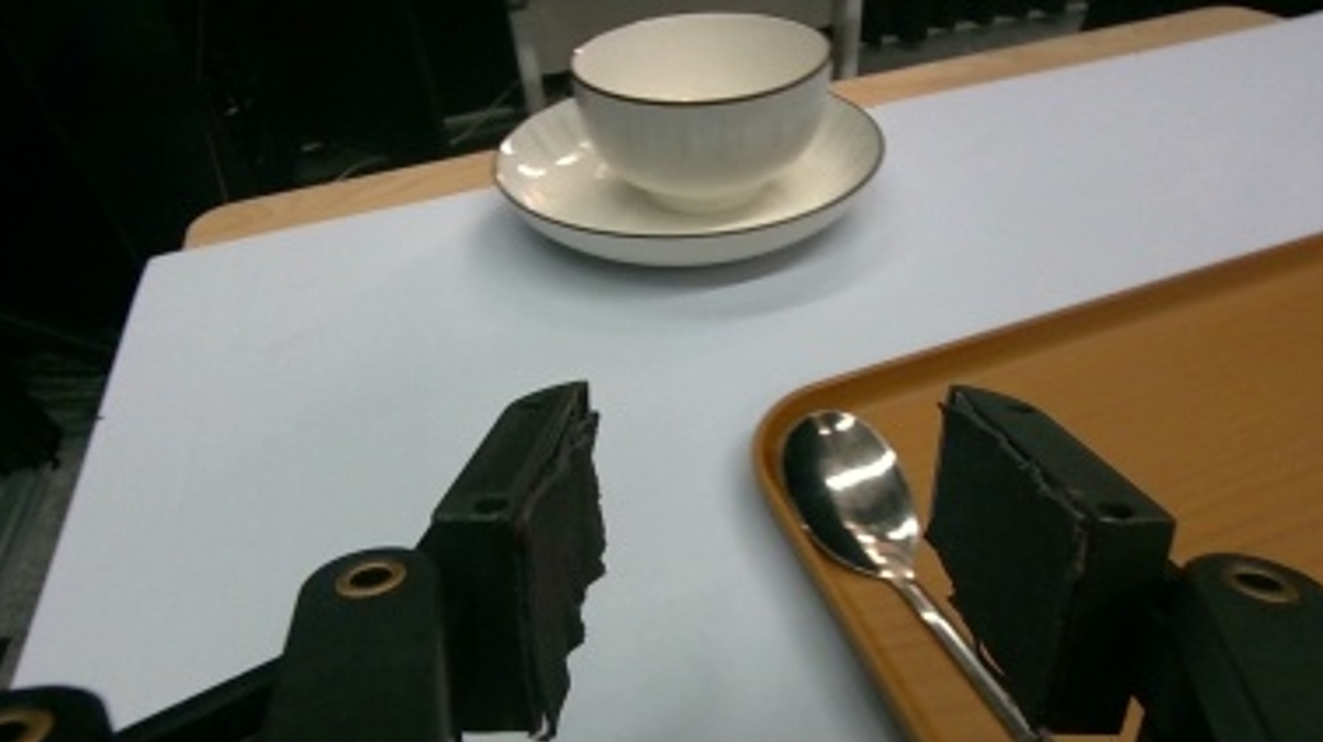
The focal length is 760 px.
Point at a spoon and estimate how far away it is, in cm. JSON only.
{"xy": [841, 470], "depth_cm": 23.2}
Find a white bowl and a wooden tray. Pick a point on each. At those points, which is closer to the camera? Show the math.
White bowl: at (726, 127), depth ≈ 29.7 cm
Wooden tray: at (1240, 376), depth ≈ 26.0 cm
Compare the depths: 26.0 < 29.7
Closer: wooden tray
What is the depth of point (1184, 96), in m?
0.446
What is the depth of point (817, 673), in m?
0.193
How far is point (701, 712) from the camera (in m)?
0.187
